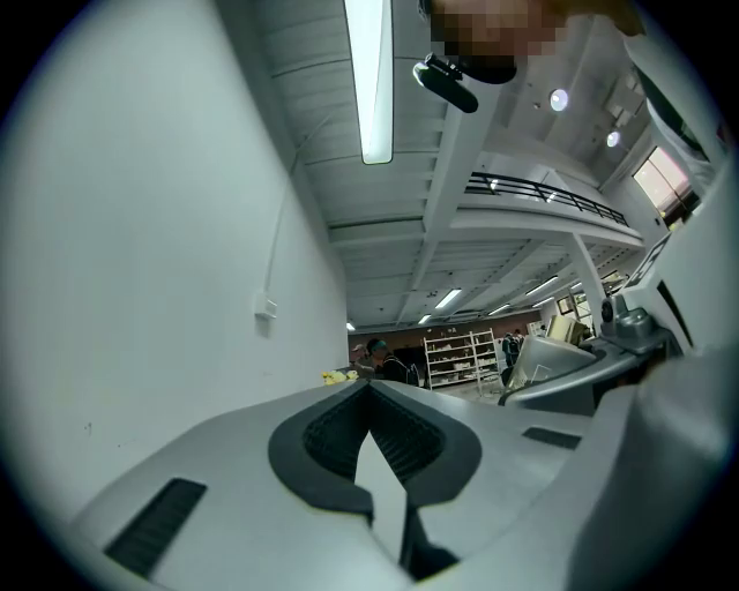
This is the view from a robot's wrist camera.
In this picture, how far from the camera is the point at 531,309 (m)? 4.380
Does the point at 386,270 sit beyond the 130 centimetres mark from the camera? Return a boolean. True
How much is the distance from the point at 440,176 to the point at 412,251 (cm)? 130.2
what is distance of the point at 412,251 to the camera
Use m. 2.481
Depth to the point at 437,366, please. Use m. 4.448
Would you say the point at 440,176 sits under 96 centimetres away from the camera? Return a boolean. False
